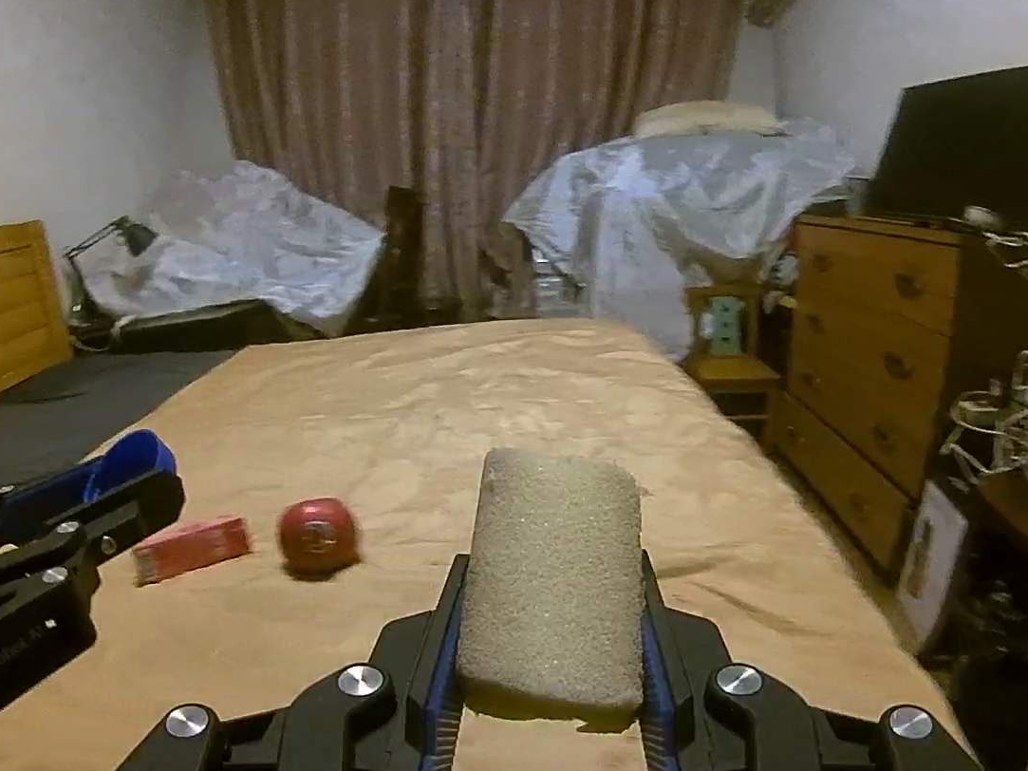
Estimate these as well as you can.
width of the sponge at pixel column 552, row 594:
32 mm
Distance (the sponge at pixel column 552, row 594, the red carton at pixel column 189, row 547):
546 mm
